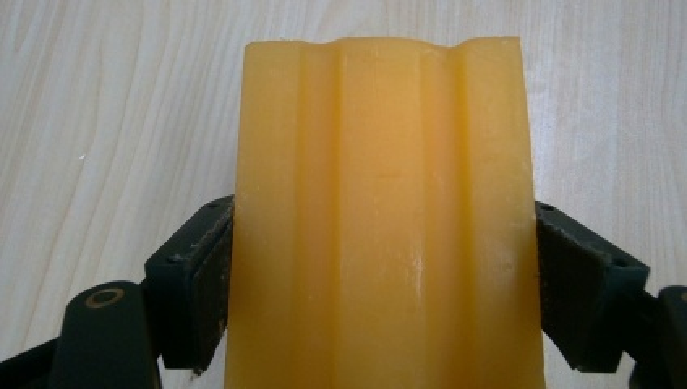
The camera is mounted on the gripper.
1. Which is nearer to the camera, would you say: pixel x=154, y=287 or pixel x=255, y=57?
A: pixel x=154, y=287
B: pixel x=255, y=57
A
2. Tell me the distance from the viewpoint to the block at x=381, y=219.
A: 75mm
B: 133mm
A
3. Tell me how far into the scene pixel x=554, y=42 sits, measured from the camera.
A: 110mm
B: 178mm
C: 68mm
B
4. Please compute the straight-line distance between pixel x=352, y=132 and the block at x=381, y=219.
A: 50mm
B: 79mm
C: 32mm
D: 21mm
D
